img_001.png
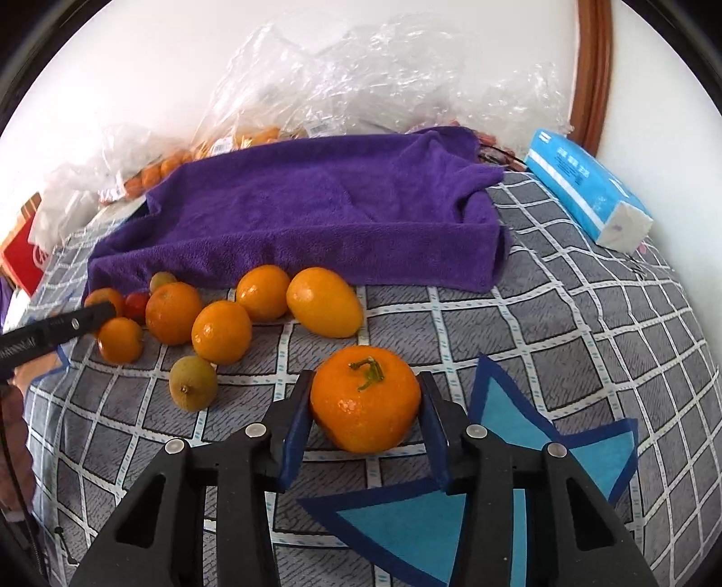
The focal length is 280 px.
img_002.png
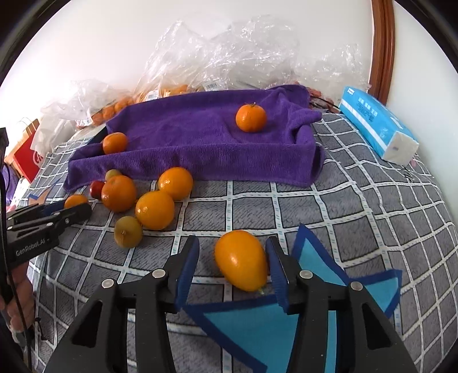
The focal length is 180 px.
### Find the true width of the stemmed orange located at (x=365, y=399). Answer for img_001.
It measures about 4.0 centimetres.

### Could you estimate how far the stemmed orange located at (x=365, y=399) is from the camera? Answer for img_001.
Approximately 8.8 centimetres.

